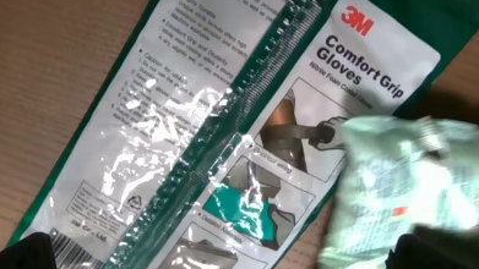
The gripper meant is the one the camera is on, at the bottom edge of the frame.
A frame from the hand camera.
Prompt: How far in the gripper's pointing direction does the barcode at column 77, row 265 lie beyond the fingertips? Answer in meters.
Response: 0.105 m

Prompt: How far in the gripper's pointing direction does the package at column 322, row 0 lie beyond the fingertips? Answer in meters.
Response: 0.125 m

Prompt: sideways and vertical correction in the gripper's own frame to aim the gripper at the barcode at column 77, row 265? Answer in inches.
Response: left by 3.4 in; down by 4.6 in

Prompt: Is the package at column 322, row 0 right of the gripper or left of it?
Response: right

